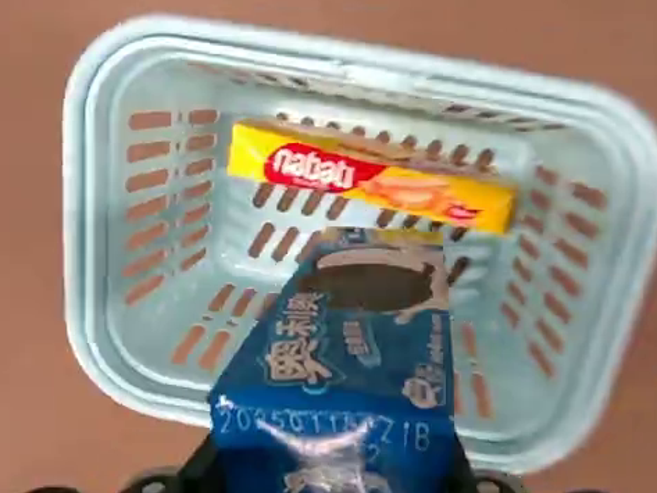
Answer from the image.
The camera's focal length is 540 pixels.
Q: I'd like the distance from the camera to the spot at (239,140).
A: About 37.5 centimeters
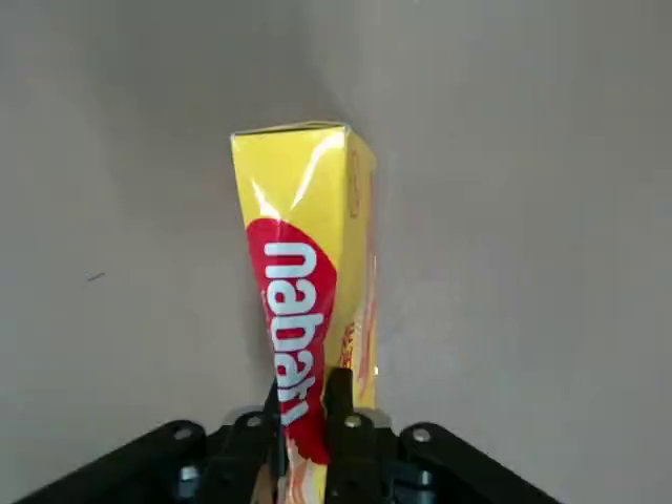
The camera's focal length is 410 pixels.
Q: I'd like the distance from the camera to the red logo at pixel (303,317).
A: About 11.8 centimeters
